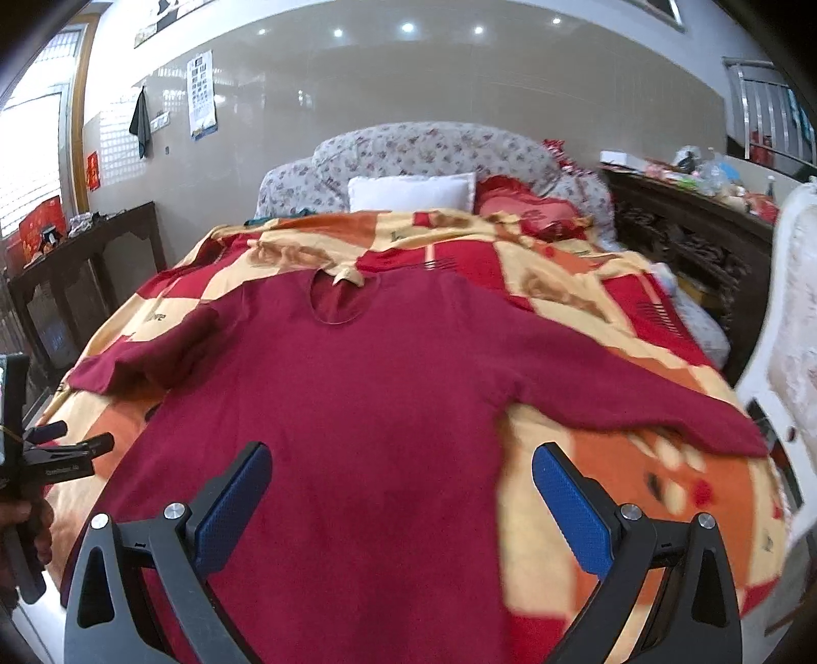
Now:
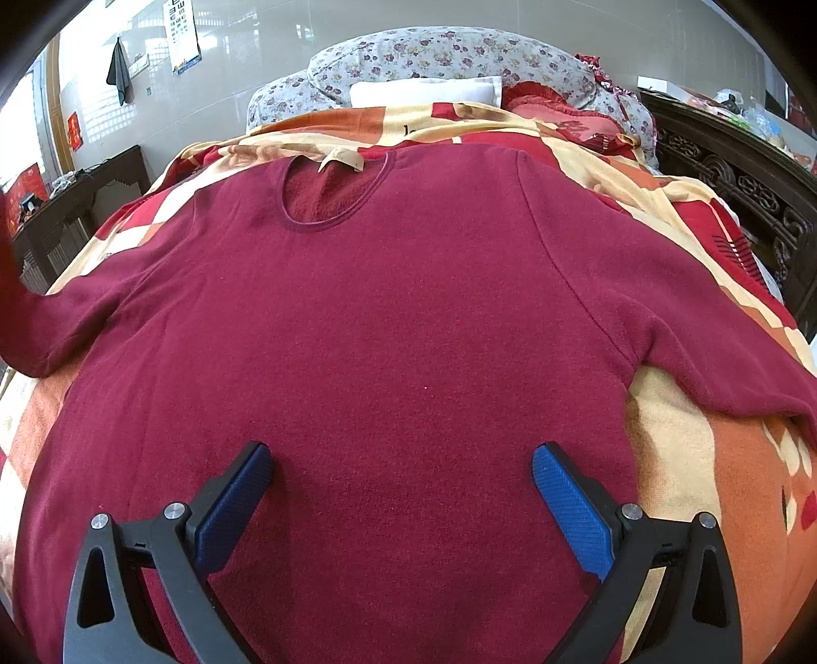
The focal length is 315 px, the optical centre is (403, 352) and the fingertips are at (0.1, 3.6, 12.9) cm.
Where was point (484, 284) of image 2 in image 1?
[428, 363]
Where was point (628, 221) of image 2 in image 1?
[528, 318]
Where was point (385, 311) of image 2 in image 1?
[375, 378]
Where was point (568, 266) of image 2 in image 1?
[476, 351]
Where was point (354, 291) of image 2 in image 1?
[357, 367]
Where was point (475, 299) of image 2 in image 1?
[423, 371]
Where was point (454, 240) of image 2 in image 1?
[416, 336]
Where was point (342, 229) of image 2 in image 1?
[351, 328]
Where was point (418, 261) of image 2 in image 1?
[395, 349]
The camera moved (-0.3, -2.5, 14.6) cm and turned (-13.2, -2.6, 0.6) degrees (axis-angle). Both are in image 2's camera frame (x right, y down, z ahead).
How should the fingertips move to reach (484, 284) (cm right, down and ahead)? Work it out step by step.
In image 1: (428, 363)
Lens distortion: too large to triangulate
Depth by eye ≈ 15.0 cm
Right of the camera ≈ 4.1 cm
Down from the camera ≈ -3.4 cm
Offset = (right, down, depth) − fingertips = (4.1, -3.4, 15.0) − (0.1, 3.6, 12.9) = (4.0, -7.0, 2.1) cm
Would the fingertips close on that exact spot? no
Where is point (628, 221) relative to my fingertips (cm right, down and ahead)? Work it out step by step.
In image 1: (528, 318)
Lens distortion: too large to triangulate
Depth by eye ≈ 16.2 cm
Right of the camera ≈ 15.6 cm
Down from the camera ≈ -9.1 cm
Offset = (right, down, depth) − fingertips = (15.6, -9.1, 16.2) − (0.1, 3.6, 12.9) = (15.5, -12.7, 3.3) cm
Would the fingertips close on that exact spot? no
